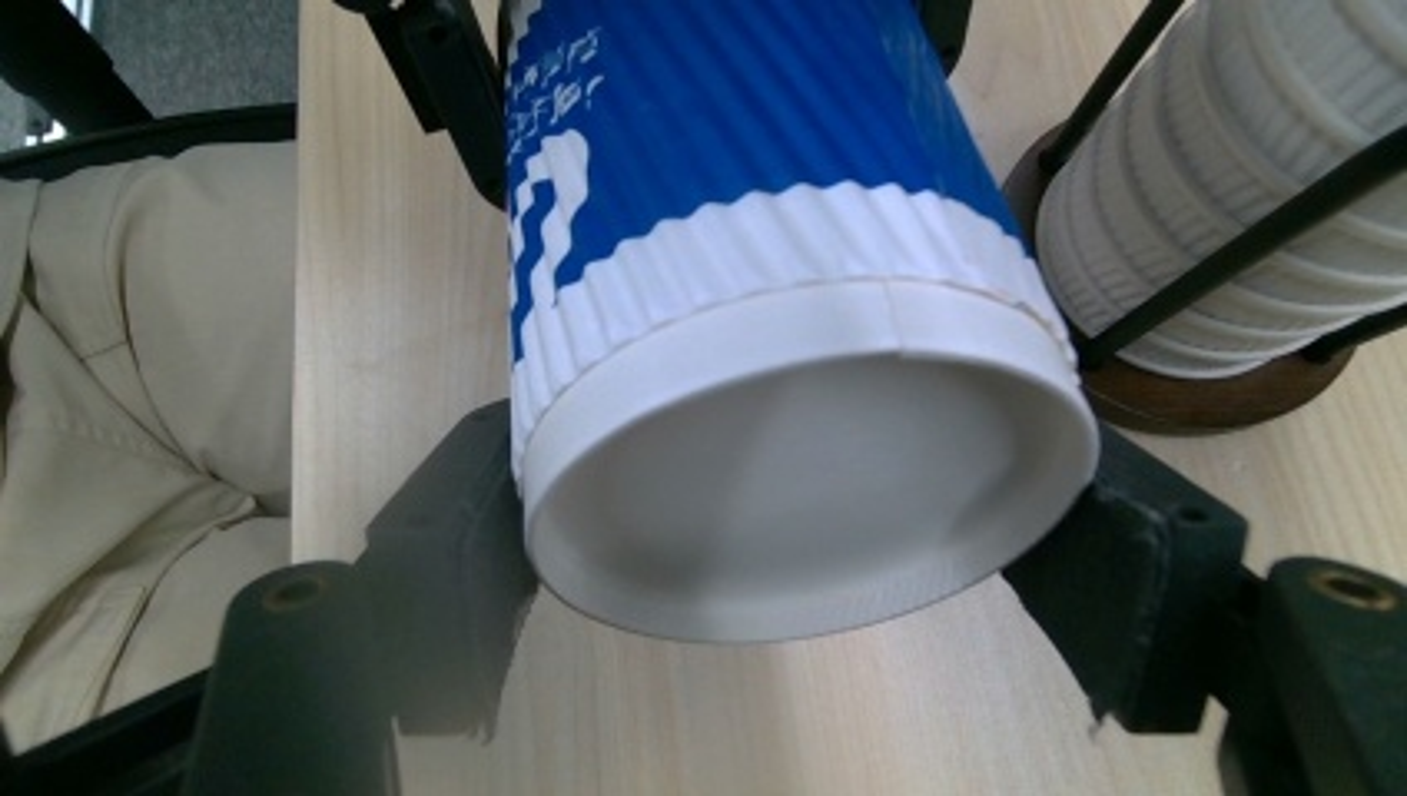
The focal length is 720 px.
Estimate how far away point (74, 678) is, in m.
0.275
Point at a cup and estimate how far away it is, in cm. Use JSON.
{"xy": [781, 333], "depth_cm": 5.6}
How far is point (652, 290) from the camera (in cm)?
6.1
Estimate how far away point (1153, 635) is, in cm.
7.1
